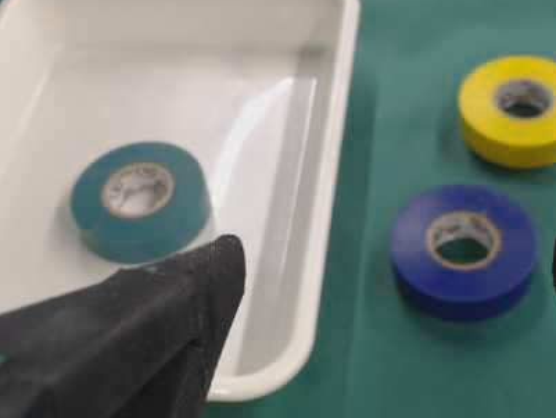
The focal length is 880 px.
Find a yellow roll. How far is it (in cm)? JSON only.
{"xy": [523, 103], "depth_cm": 52.7}
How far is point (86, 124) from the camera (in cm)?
53.5
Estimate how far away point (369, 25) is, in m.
0.58
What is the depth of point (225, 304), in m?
0.15
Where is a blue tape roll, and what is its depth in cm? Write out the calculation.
Pixel: (479, 290)
Opposite edges: (391, 252), (537, 252)
Span in the image = 537 - 391 = 146 px
Physical span ~ 7.3 cm
Depth = focal length * physical span / span in the image = 880 * 7.3 / 146 = 44.0 cm
